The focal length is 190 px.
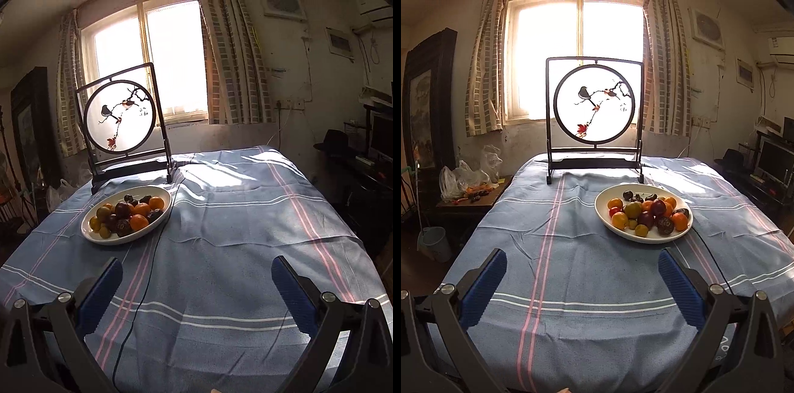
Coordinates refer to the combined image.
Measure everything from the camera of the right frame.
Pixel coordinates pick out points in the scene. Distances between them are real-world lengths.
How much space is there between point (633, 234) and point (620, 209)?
0.074 m

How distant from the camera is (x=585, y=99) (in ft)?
1.935

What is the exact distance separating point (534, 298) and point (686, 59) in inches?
60.93

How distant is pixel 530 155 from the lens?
137.5cm

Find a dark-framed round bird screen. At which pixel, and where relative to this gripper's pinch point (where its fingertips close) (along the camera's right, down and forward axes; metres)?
[594,104], offset (0.007, -0.364, 0.477)

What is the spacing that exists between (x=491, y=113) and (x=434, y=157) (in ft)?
2.168

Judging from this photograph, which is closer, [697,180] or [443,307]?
[443,307]

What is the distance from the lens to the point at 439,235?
1138 mm

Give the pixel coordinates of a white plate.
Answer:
(644, 237)

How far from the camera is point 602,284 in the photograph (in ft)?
0.960

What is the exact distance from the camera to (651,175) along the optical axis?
0.741m

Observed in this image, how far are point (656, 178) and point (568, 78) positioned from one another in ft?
1.640

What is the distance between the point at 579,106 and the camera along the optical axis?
595 mm

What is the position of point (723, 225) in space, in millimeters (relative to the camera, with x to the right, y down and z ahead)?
(368, 82, 445)

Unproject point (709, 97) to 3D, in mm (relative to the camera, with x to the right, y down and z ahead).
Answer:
(973, -833, 1204)

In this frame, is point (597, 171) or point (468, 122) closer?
point (597, 171)

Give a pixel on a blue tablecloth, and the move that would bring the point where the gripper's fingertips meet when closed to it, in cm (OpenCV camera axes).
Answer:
(578,271), offset (-2.2, 10.0, 18.3)

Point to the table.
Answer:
(584, 302)

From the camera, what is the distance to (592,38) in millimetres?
1019

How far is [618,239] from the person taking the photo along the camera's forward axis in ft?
1.310

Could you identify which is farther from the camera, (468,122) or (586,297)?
(468,122)
